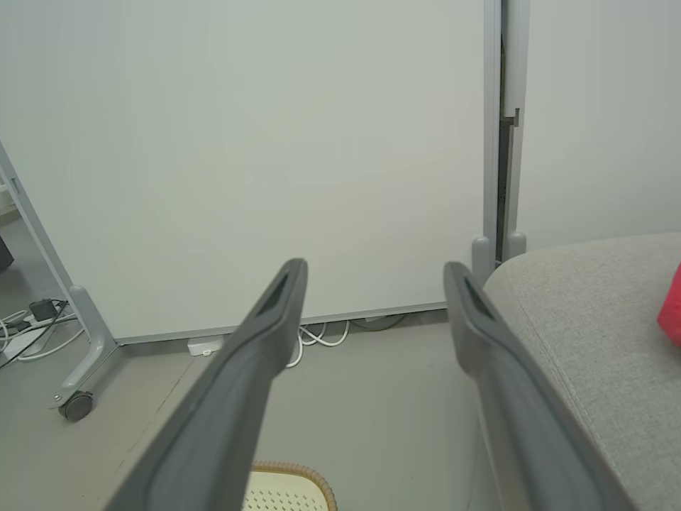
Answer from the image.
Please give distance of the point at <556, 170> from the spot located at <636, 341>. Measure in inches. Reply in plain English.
The distance separating the point at <556, 170> and the spot located at <636, 341> is roughly 19.7 in.
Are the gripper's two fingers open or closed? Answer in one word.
Open
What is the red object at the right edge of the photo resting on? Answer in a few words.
The grey fabric seat
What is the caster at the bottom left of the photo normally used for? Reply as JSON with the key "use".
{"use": "letting a stand or piece of furniture roll across the floor"}
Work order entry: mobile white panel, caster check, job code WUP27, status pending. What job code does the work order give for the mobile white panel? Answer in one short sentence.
The job code is WUP27.
